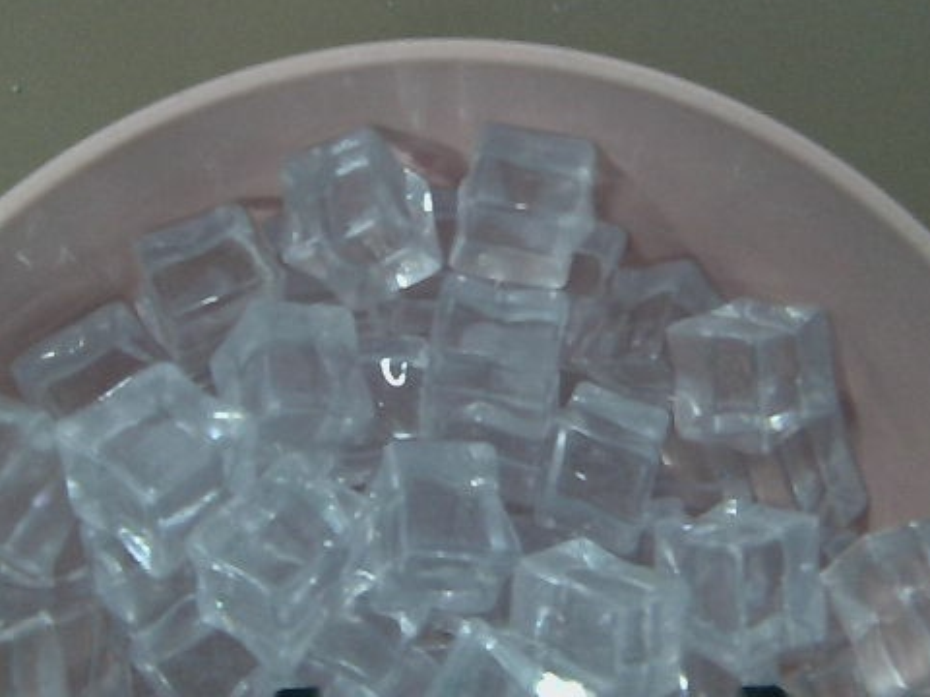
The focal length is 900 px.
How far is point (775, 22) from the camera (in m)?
0.248
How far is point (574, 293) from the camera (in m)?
0.174
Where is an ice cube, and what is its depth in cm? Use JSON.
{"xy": [526, 192], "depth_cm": 16.2}
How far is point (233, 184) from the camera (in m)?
0.159
